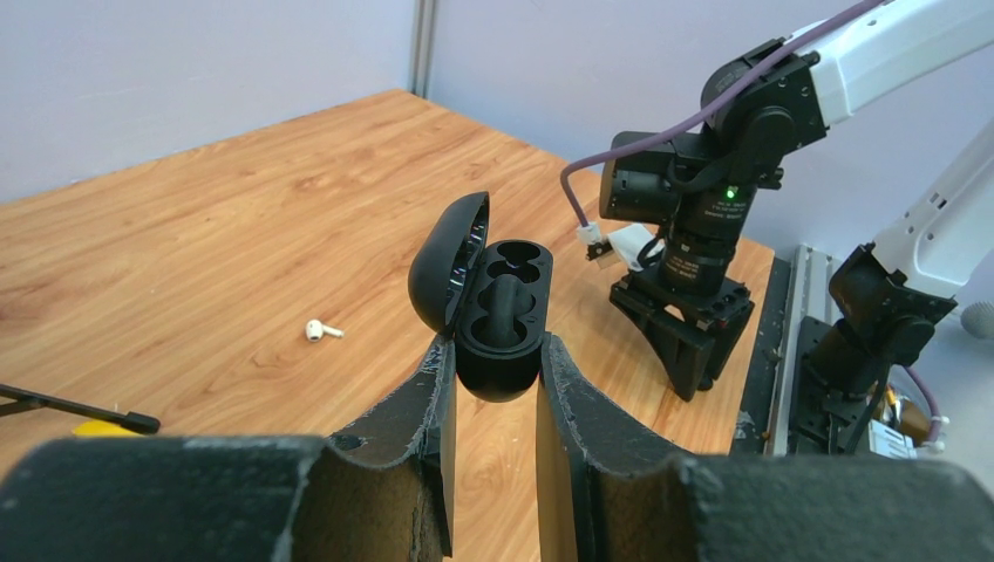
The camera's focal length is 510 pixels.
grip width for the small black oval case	4 centimetres.
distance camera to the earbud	44 centimetres.
